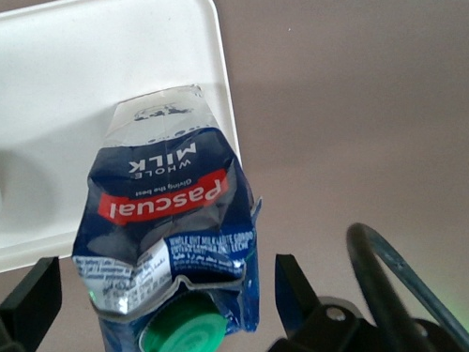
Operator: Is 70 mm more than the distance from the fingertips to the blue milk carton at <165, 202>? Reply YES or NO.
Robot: YES
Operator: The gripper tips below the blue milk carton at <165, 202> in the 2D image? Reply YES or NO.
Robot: YES
